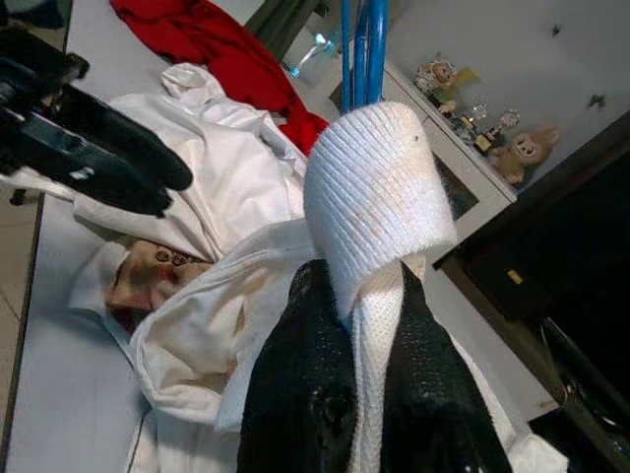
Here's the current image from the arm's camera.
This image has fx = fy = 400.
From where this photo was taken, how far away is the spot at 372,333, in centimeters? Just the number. 6.2
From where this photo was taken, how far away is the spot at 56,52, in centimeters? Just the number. 19.4
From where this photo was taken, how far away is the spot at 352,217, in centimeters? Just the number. 6.3
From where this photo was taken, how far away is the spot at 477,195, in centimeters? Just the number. 120.1
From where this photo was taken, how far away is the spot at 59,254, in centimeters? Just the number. 32.1
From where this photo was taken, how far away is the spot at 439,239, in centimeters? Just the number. 6.1
